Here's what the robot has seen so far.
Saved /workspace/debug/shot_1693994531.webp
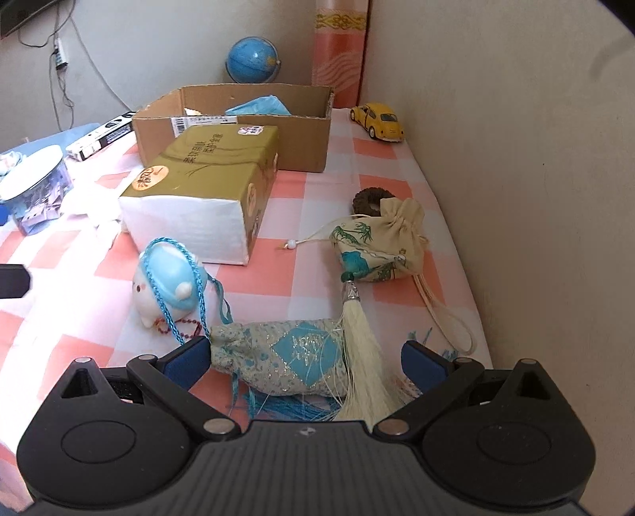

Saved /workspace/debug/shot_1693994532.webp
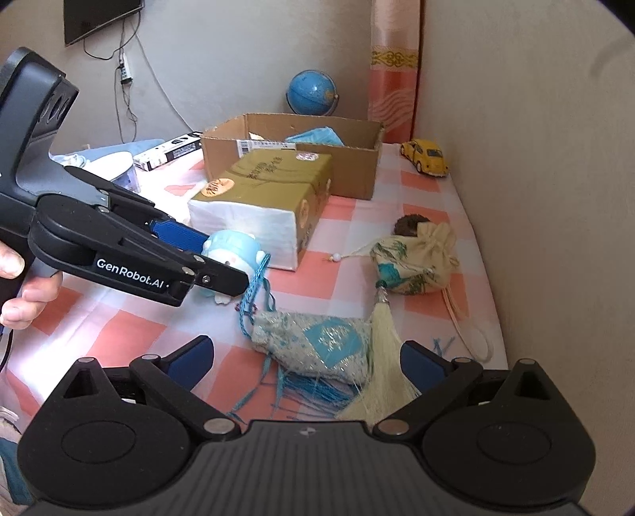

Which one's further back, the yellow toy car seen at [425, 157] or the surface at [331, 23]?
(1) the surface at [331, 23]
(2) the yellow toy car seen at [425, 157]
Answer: 1
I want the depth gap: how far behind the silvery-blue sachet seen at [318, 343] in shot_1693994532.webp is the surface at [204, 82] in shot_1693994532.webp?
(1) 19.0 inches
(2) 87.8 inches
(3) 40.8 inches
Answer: 3
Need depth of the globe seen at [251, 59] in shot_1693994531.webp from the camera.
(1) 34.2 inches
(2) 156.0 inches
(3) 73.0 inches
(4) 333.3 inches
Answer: 1
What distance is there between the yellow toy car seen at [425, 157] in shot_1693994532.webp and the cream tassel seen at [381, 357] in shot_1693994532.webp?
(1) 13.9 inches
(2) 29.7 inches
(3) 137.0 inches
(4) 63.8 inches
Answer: 1
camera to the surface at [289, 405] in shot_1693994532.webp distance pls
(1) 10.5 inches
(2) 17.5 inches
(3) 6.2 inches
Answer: 3
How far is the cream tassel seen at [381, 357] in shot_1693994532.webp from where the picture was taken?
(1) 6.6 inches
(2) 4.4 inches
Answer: 1
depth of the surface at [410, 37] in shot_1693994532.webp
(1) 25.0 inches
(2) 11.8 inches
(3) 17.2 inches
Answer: 1
